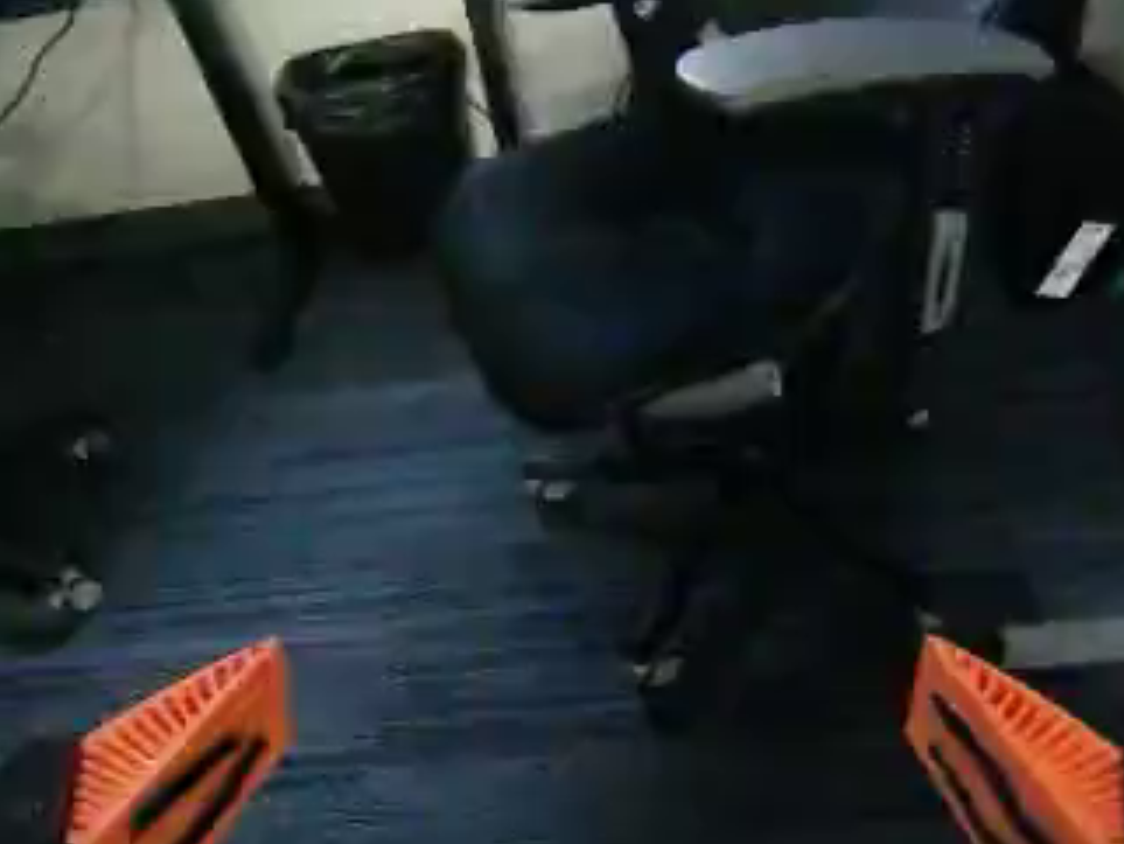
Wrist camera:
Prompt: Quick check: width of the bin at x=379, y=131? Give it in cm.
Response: 33.0 cm

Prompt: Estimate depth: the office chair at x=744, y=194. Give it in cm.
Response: 86.0 cm

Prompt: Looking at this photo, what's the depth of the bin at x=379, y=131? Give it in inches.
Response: 66.7 in

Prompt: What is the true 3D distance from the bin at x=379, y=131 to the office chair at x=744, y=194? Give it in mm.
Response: 1093 mm

